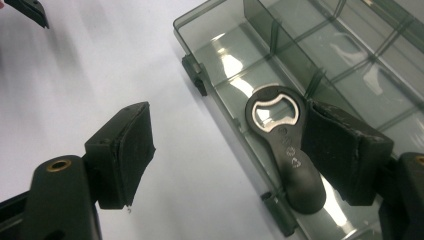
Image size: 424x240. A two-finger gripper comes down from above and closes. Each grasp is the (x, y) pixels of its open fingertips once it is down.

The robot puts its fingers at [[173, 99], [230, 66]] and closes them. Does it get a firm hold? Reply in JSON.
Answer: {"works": true}

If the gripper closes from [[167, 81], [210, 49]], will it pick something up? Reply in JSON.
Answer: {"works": false, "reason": "blocked"}

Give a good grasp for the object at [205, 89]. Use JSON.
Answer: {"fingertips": [[186, 95], [219, 72]]}

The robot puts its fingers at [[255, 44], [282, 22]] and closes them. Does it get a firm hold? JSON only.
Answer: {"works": false, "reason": "blocked"}

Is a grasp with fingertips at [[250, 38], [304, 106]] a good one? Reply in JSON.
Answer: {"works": false, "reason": "slips"}

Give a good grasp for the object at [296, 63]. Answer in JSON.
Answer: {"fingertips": [[280, 69], [311, 47]]}

